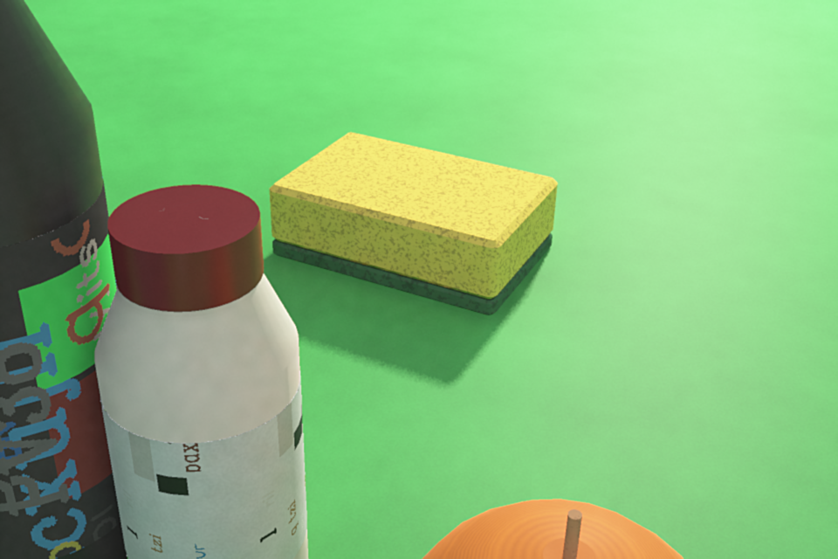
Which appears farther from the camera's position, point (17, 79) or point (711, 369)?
point (711, 369)

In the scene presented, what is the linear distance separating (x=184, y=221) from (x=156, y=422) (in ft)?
0.133

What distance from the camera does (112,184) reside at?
44.9 cm

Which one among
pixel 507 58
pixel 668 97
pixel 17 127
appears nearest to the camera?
pixel 17 127

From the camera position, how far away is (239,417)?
21.5 centimetres

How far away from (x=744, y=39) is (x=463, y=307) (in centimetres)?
35.5

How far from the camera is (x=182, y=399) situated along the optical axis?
0.210m

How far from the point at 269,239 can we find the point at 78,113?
19.8 cm

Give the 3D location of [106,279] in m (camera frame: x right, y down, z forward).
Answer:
(-0.068, 0.000, 0.232)

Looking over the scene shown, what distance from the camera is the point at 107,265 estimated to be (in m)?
0.232

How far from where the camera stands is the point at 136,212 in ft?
0.701

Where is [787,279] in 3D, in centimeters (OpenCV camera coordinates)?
(13.7, 0.0, 39.3)

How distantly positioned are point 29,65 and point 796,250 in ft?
1.003

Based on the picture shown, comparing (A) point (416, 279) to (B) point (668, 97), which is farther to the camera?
(B) point (668, 97)

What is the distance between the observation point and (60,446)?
233 millimetres

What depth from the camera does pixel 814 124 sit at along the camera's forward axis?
1.715 ft

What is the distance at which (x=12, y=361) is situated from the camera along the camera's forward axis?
0.217m
